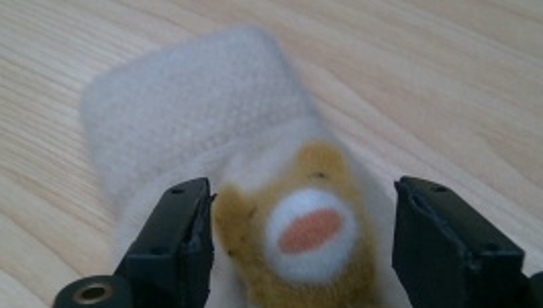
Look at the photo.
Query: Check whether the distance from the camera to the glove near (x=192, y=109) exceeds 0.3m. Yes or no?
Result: no
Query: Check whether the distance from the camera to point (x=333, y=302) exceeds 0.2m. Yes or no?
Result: no
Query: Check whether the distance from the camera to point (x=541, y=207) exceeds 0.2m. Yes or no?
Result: no
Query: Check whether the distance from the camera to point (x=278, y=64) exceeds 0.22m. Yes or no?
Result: no
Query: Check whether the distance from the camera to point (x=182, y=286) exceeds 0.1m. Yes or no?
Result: no
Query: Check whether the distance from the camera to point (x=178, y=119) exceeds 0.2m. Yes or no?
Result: no
